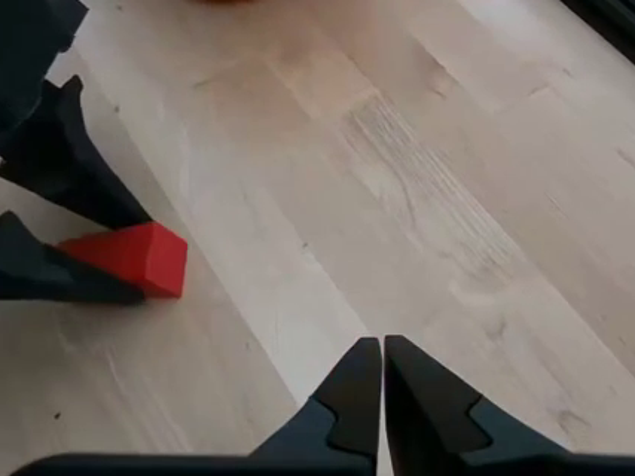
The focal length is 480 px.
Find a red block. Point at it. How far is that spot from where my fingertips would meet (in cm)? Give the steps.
Where the fingertips would meet: pixel (380, 352), depth ≈ 10.9 cm
Red block: pixel (140, 253), depth ≈ 21.9 cm
Forward = object depth - fingertip depth = 21.9 - 10.9 = 11.0 cm
Right of the fingertips ≈ -9.9 cm
Down from the fingertips ≈ -2.6 cm
Straight-line distance = √(forward² + right² + down²) = √(11.0² + (-9.9)² + (-2.6)²) = 15.0 cm
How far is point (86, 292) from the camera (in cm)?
20.2
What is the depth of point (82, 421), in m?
0.21
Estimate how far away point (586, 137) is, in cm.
28.7
